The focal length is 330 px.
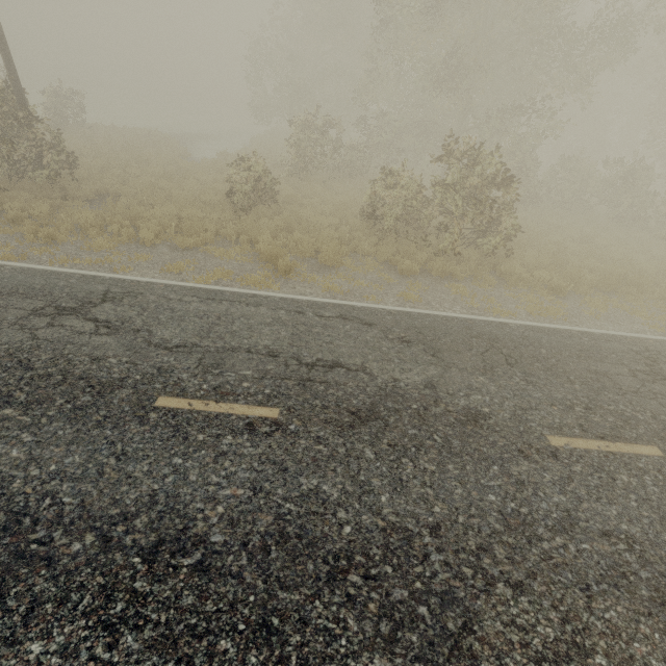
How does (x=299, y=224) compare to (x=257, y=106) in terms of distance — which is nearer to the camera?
(x=299, y=224)

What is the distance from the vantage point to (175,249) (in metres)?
9.62

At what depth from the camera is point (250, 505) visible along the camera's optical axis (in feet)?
12.4

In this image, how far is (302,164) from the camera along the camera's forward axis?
17.1 meters

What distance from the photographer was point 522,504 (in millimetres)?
4164

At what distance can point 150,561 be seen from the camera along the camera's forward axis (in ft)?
10.8

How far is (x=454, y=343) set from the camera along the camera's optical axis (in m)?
6.91

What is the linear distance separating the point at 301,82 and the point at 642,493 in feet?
103

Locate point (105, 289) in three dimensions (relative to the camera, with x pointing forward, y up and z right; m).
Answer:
(7.14, 0.93, -4.87)

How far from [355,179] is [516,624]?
19.4 meters

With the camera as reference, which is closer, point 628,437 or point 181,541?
point 181,541

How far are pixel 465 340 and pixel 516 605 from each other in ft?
15.2

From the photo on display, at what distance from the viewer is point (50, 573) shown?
3.12m

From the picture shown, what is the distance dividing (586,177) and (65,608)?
24.5m

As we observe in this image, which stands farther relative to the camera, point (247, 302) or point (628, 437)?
point (247, 302)

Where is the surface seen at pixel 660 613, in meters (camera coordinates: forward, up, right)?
(3.40, -2.87, 3.35)

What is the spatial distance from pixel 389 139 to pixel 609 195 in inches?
481

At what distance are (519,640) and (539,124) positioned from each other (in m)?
18.9

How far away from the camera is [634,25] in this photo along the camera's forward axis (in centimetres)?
1351

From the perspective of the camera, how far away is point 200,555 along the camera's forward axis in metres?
3.36

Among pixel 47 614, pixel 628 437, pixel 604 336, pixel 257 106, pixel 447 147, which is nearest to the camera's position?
pixel 47 614

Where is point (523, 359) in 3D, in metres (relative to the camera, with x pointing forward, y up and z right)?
(6.71, -0.53, 3.85)

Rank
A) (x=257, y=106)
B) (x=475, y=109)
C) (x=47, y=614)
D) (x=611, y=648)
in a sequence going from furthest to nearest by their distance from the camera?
(x=257, y=106) → (x=475, y=109) → (x=611, y=648) → (x=47, y=614)
